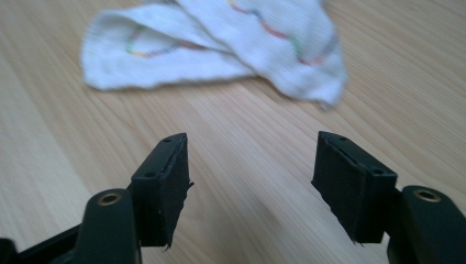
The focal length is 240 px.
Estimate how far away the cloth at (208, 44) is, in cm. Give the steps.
True size ≈ 19.4 cm
Edge pixels: (84, 35), (342, 55)
Apparent size = √((342 - 84)² + (55 - 35)²) = 259 px
Depth = focal length · true size / apparent size = 240 · 19.4 / 259 = 18.0 cm
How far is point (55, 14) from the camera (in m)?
0.189
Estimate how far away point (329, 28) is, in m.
0.178
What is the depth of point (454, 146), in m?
0.164
